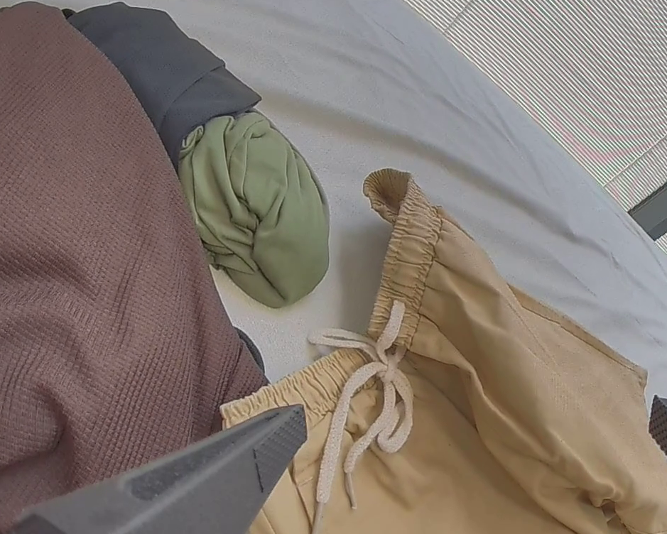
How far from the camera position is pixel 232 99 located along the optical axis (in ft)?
0.82

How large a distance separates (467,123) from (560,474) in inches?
20.84

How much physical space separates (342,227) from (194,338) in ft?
0.49

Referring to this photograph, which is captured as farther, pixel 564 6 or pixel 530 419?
pixel 564 6

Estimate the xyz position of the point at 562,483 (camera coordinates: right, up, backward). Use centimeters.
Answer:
(13.7, -15.1, -19.5)

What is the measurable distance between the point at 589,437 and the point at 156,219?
0.28m

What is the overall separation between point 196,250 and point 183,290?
0.03 m

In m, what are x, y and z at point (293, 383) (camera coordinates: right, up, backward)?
(-0.024, -0.062, -0.204)

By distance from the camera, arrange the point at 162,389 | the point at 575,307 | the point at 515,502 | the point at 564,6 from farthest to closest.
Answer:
the point at 564,6 > the point at 575,307 > the point at 515,502 > the point at 162,389

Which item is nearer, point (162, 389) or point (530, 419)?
point (162, 389)

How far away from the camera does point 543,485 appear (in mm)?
198

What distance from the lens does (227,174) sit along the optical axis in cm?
22.6

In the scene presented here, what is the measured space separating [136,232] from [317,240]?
0.11 m

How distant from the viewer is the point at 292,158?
0.26 metres

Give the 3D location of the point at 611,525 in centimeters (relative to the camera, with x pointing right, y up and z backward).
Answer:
(21.9, -24.5, -23.0)

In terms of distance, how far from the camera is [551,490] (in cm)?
19.9

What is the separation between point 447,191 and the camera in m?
0.40

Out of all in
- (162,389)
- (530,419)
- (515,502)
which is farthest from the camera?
(515,502)

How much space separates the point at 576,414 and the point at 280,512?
0.18 metres

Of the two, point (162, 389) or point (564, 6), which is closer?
point (162, 389)

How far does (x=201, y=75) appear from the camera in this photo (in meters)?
0.24

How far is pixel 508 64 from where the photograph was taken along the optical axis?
98.1 centimetres

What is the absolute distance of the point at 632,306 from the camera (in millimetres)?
529
